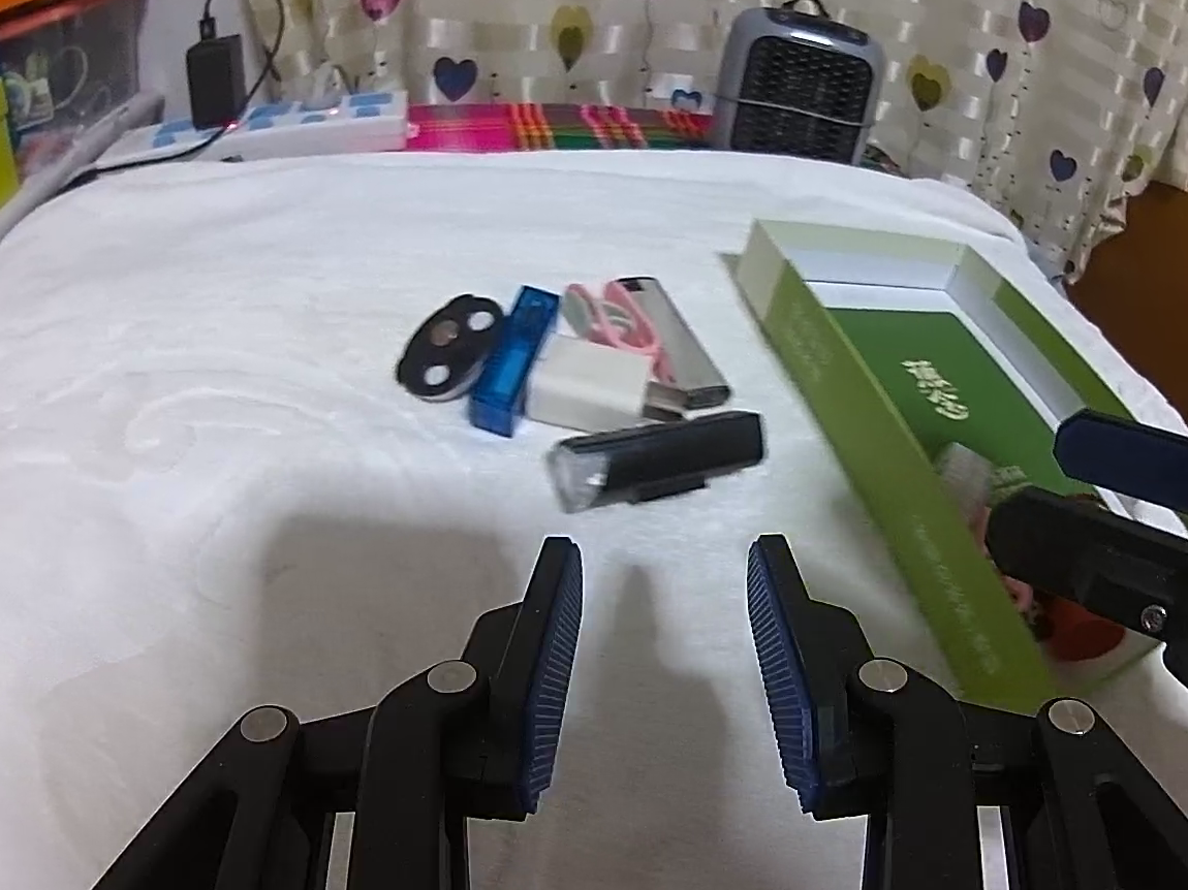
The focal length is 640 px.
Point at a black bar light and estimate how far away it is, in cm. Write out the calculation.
Position in the image: (659, 457)
Opposite edges: (552, 480), (764, 440)
Apparent span = sqrt((764 - 552)**2 + (480 - 440)**2) = 216 px
Actual span ~ 6.9 cm
Distance from the camera = focal length * actual span / apparent span = 640 * 6.9 / 216 = 20.4 cm
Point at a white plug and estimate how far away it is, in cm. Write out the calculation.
Position in the image: (584, 382)
Opposite edges: (531, 372), (646, 403)
Apparent span = sqrt((646 - 531)**2 + (403 - 372)**2) = 119 px
Actual span ~ 4.0 cm
Distance from the camera = focal length * actual span / apparent span = 640 * 4.0 / 119 = 21.5 cm
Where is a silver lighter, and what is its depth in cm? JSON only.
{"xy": [673, 340], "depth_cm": 26.0}
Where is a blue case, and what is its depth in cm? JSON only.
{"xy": [512, 359], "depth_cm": 21.3}
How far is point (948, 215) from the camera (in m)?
0.435
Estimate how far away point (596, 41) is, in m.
0.599
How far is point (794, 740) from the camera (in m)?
0.076
